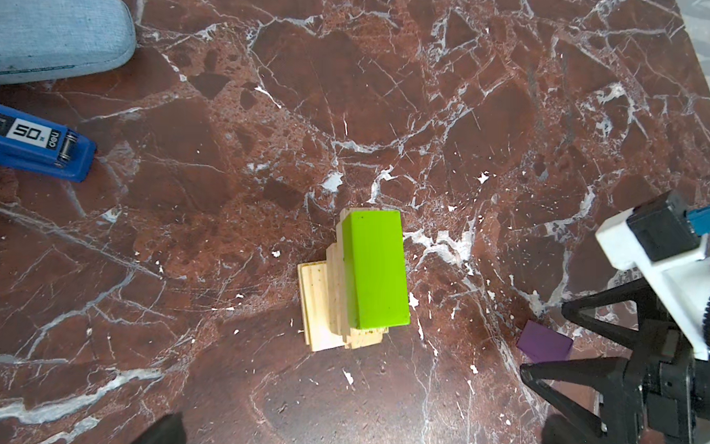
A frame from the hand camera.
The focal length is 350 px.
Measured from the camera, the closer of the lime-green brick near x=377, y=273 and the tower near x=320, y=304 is the lime-green brick.
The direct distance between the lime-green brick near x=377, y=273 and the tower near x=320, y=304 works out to 9.1 cm.
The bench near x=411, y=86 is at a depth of 36.4 cm.
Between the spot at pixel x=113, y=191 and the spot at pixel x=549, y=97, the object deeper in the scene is the spot at pixel x=549, y=97.
